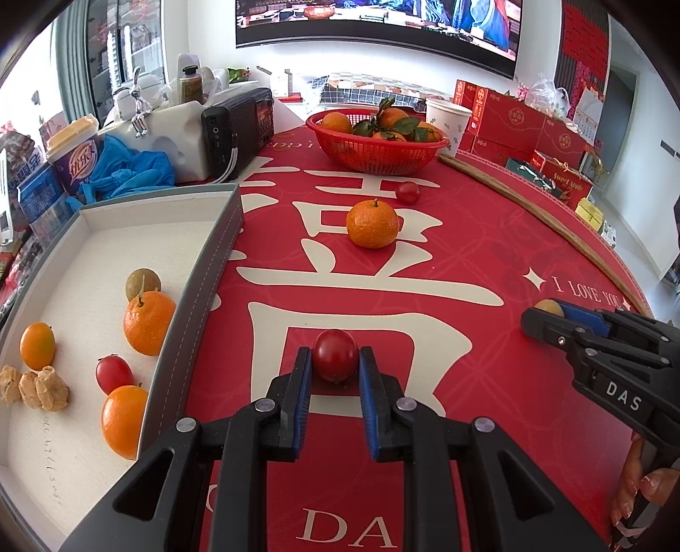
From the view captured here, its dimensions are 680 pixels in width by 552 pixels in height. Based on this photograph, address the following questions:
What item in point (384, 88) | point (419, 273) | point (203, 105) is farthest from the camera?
point (384, 88)

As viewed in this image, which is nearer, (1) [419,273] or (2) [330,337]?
(2) [330,337]

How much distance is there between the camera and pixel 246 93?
243 mm

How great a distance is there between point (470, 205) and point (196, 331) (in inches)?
10.76

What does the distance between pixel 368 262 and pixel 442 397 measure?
100 mm

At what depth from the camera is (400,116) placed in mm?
228

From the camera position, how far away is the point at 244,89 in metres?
0.263

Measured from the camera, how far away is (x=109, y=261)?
16.7 centimetres

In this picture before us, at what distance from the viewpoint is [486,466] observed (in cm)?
4.8

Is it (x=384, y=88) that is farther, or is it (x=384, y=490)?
(x=384, y=88)

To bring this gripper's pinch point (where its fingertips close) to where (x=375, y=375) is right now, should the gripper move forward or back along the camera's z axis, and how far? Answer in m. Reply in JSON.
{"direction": "back", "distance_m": 0.034}

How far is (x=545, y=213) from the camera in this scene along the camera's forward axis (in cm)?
24.2

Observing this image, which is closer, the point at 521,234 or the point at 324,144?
the point at 521,234

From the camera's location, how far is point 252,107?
241 millimetres

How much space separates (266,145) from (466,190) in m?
0.279

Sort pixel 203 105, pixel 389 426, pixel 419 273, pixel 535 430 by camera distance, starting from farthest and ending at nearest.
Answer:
pixel 203 105 → pixel 419 273 → pixel 535 430 → pixel 389 426

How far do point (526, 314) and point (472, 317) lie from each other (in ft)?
0.127

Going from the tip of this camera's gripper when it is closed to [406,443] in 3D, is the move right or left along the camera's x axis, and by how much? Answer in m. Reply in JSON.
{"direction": "right", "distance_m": 0.022}

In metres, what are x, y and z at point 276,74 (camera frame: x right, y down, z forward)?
(-0.351, -1.335, 1.177)

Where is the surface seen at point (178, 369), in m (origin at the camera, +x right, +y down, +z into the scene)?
(-0.073, 0.037, 0.103)

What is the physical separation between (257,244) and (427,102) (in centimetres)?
31.7

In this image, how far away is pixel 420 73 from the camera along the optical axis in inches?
47.36

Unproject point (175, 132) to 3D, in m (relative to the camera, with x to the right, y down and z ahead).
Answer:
(-0.166, -0.165, 0.199)

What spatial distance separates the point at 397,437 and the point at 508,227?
9.85 inches

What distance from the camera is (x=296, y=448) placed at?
0.066 metres

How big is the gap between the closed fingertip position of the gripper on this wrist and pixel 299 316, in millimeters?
32

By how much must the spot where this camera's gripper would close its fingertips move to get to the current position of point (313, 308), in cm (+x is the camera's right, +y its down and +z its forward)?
(-1.2, -2.4, 2.1)
